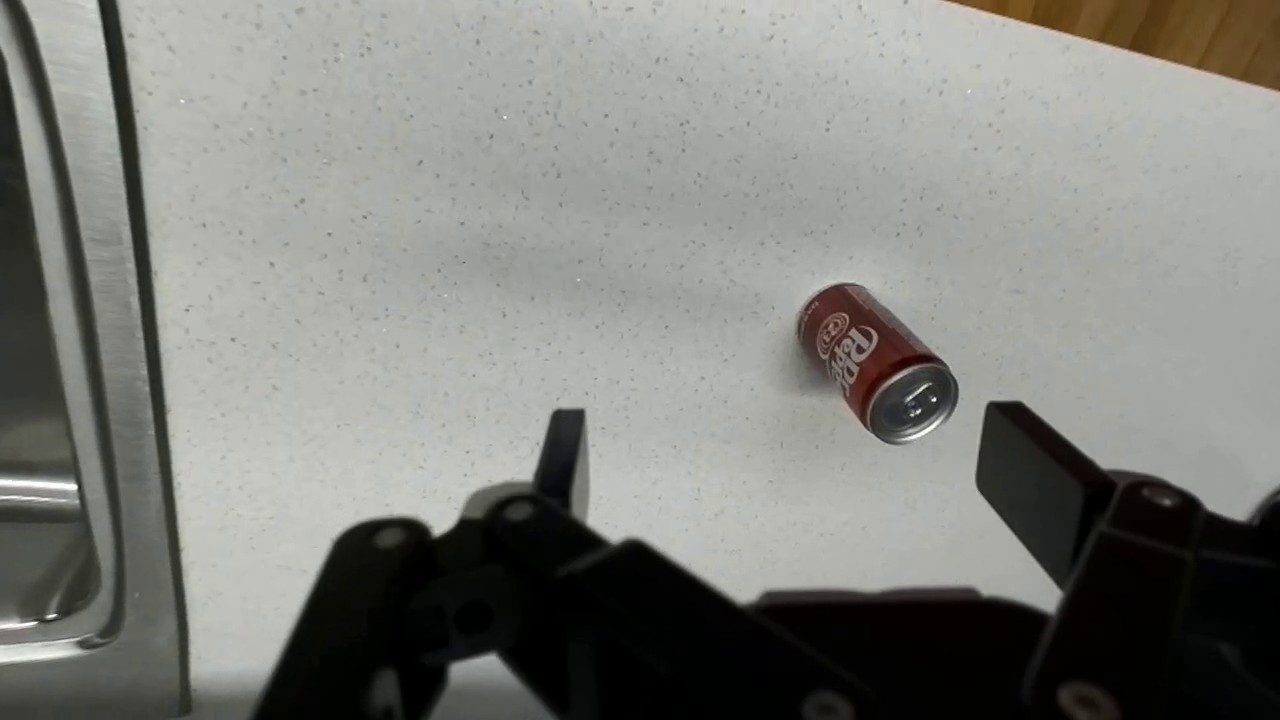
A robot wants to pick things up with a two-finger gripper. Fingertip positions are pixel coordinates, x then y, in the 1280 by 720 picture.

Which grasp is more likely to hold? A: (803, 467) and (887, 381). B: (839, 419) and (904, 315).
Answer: B

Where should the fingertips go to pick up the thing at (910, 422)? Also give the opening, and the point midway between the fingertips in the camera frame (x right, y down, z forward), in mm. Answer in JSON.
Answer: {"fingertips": [[836, 417], [939, 334]], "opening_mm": 77, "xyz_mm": [142, 15, 433]}

